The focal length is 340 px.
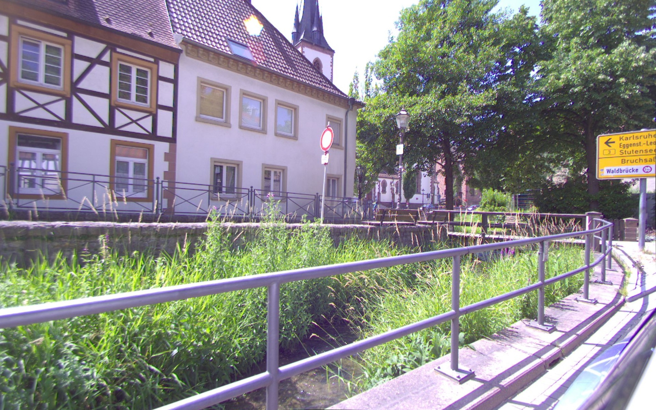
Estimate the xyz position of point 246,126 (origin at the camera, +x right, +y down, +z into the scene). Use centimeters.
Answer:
(-323, -304, 1430)

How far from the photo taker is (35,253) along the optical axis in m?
4.41

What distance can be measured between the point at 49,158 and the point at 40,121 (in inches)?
40.2

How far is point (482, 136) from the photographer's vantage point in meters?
20.8

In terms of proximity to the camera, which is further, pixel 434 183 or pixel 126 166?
pixel 434 183

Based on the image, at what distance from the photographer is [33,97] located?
9527 millimetres

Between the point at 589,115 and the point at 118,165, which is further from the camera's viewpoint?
the point at 589,115

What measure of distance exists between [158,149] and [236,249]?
742 cm

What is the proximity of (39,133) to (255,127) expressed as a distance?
7.22m

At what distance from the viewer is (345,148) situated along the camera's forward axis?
1841 cm

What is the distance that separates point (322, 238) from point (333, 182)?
1189 centimetres

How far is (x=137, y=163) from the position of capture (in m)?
11.6

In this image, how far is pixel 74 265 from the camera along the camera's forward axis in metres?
4.47

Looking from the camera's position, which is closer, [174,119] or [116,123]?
[116,123]

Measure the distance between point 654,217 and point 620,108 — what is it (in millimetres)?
7408

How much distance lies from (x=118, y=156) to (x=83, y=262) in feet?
24.7

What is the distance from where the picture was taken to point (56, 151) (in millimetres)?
10042

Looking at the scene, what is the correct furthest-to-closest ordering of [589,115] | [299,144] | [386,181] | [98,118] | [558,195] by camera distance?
[386,181] → [558,195] → [589,115] → [299,144] → [98,118]

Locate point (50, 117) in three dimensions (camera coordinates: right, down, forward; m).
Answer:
(-7.88, -2.32, 9.79)

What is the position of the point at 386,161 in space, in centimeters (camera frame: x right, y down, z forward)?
(389, -238, 2092)

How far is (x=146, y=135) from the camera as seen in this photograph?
11483mm

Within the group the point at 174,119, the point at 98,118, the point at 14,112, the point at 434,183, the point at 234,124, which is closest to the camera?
the point at 14,112

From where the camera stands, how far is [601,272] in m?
6.85
